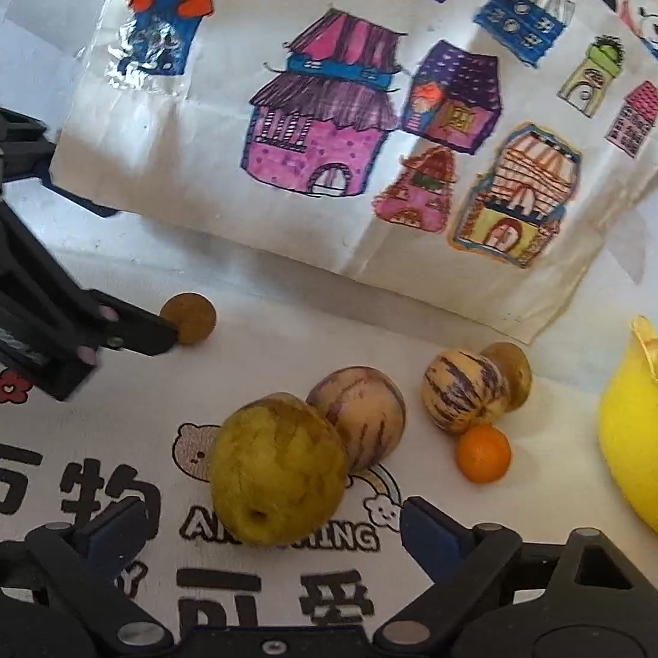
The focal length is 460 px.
Suppose the brown fruit @ (190, 311) stays put and the orange @ (482, 453) gets nudged toward it. Seen from the camera, does the orange @ (482, 453) slide right or left?
a. right
b. left
b
If you widened the canvas to add room next to the brown fruit @ (190, 311) on the side away from the orange @ (482, 453), which edge would you extend, right or left?
a. right
b. left
b
